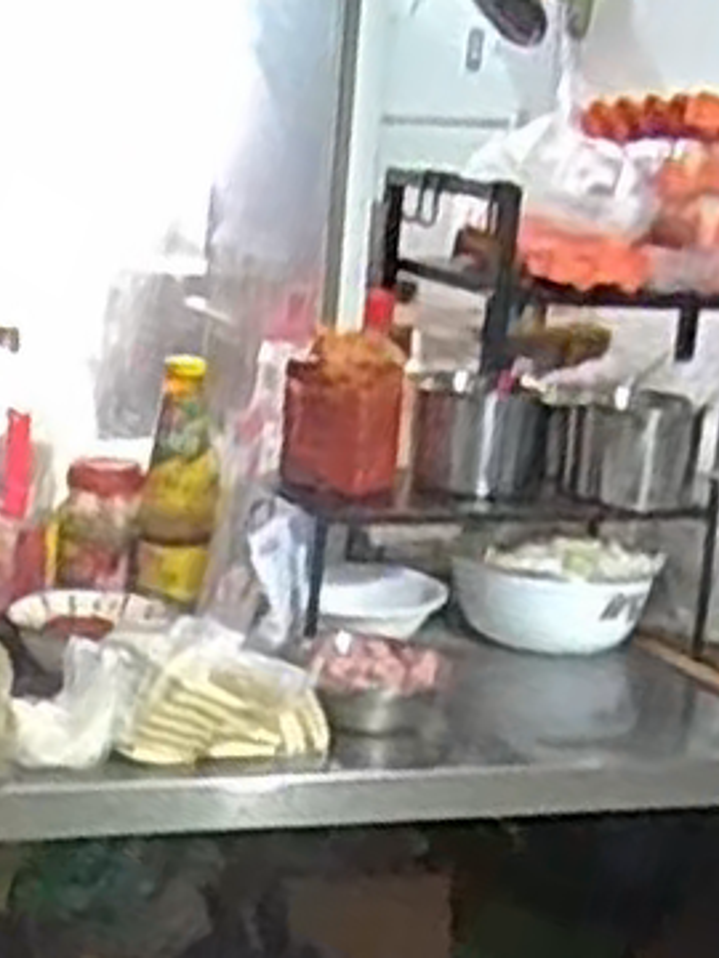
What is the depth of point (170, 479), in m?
1.524
